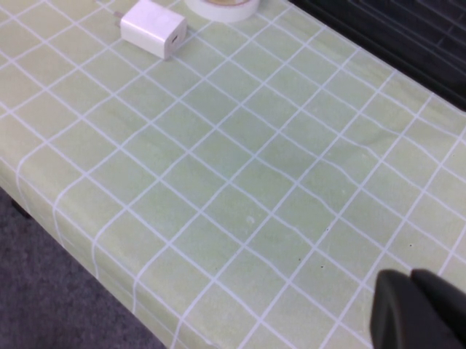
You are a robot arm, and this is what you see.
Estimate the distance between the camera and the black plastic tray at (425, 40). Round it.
20 inches.
